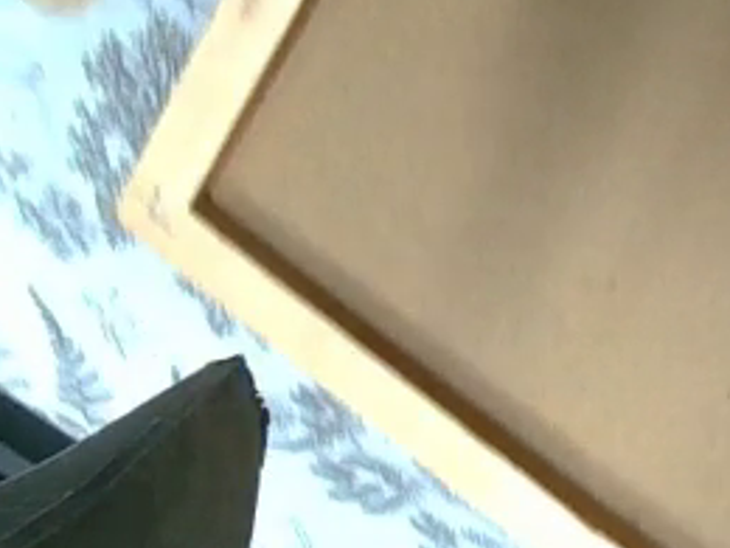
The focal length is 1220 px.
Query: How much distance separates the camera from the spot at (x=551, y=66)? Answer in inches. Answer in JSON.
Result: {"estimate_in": 9.0}
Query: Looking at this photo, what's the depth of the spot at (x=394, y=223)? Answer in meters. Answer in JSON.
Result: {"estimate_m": 0.256}
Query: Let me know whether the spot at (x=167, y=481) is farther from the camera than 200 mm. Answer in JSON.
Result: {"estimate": false}
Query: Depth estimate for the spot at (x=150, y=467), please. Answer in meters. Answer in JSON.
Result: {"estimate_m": 0.112}
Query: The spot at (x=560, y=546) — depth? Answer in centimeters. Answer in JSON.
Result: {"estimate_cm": 25.7}
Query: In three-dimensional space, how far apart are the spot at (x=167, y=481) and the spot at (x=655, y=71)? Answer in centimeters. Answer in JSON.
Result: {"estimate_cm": 13.8}
